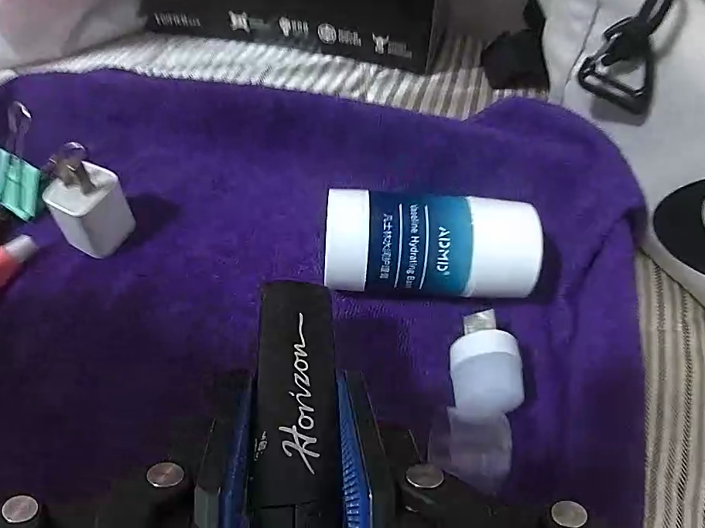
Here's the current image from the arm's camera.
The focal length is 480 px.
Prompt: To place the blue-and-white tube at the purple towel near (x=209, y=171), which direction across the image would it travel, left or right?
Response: left

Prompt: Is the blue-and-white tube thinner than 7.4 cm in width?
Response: yes

